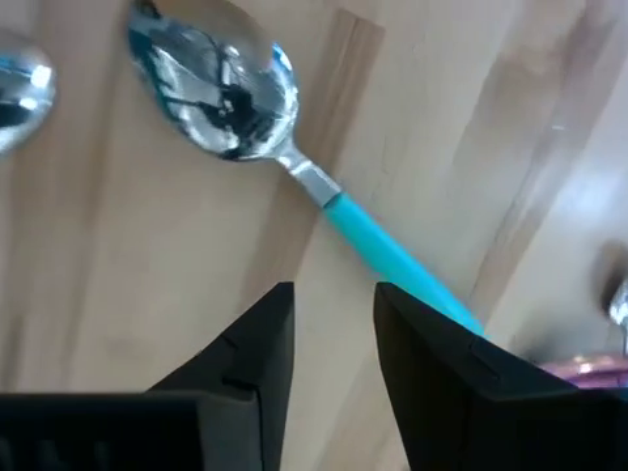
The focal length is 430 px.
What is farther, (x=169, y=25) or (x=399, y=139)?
(x=399, y=139)

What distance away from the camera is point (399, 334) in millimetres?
89

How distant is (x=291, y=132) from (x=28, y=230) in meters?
0.090

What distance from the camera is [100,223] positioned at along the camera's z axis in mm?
138

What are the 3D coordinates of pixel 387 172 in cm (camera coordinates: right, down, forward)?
(2.8, -2.4, 16.1)

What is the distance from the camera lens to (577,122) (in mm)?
176

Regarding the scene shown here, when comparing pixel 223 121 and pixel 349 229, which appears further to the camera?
pixel 349 229

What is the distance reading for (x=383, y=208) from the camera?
0.545ft

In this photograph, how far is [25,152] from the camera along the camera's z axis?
124 mm

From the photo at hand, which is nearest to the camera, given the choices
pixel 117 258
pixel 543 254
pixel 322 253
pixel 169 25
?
pixel 169 25

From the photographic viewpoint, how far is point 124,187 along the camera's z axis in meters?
0.136

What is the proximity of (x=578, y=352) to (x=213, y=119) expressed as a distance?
22.8 centimetres

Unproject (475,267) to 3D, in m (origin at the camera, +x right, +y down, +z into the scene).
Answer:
(0.072, 0.014, 0.190)

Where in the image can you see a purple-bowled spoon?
(594, 373)

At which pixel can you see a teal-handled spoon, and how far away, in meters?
[281,145], 0.140 meters

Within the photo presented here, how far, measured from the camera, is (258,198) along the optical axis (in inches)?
5.92

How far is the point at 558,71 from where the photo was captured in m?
0.165

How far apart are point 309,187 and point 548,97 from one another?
102 millimetres

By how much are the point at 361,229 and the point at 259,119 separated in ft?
0.185
